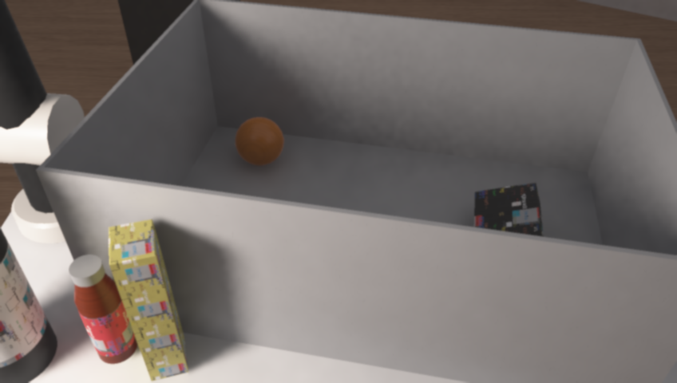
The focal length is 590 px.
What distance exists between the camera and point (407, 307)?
1.845 feet

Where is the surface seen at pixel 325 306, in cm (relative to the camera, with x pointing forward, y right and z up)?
(58.5, -1.3, -11.4)

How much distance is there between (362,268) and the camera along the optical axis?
0.539 metres

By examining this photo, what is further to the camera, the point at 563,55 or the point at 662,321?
the point at 563,55

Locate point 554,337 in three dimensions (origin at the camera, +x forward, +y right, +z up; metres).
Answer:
(0.550, 0.203, -0.137)

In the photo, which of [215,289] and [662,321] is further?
[215,289]

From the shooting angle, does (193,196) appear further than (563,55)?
No

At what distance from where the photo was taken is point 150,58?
28.05 inches

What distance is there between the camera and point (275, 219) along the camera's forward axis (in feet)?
1.700

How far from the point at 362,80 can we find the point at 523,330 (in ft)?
1.482

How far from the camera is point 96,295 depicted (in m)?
0.569

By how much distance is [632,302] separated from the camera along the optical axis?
50.1 centimetres

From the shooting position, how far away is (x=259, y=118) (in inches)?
34.06

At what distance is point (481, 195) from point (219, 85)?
1.425 feet

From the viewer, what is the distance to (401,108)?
0.883 meters

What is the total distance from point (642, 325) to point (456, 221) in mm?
318

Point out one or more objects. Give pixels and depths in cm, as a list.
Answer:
- box (148, 298): 53.8 cm
- bottle (102, 310): 57.8 cm

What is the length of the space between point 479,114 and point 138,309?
554 mm
